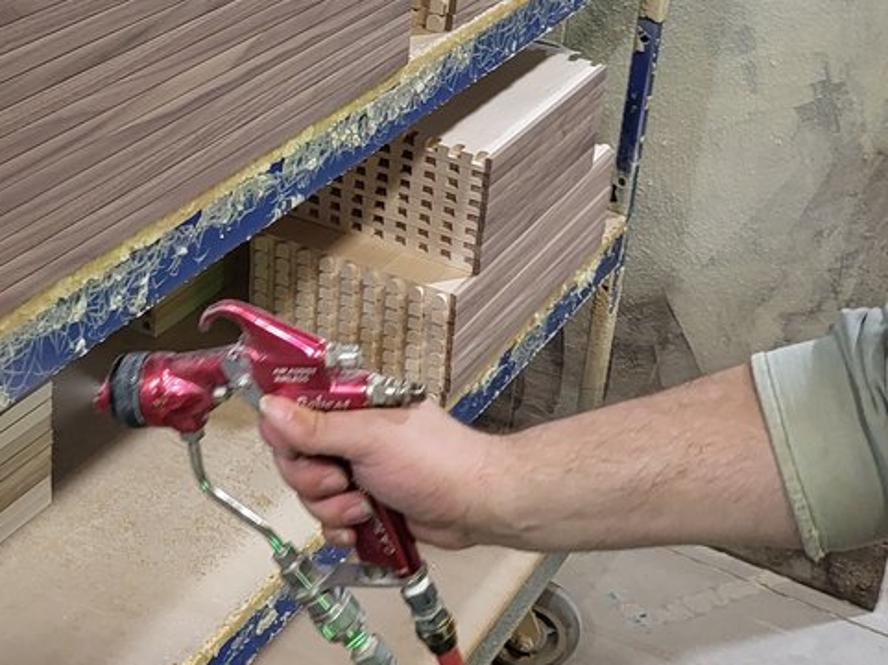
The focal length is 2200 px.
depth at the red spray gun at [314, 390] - 1.3 m.
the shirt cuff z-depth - 1.3 m.
